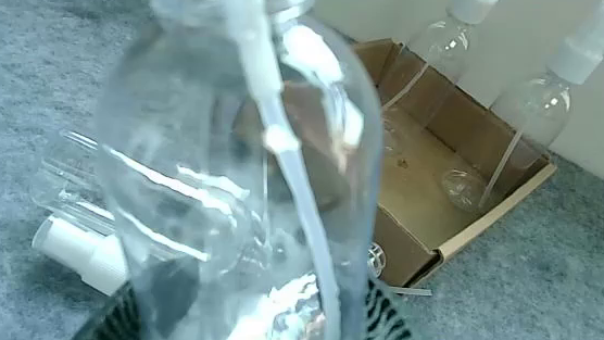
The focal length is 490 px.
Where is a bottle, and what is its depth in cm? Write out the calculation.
Position in the image: (529, 113)
Edge pixels: (511, 86), (562, 128)
Size in pixels = √((562 - 511)² + (128 - 86)²) = 66 px
Physical size ≈ 3.8 cm
Distance from the camera = focal length × physical size / size in pixels = 490 × 3.8 / 66 = 28.2 cm
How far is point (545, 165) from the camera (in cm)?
31.9
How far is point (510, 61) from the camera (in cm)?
40.6
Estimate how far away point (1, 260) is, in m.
0.21
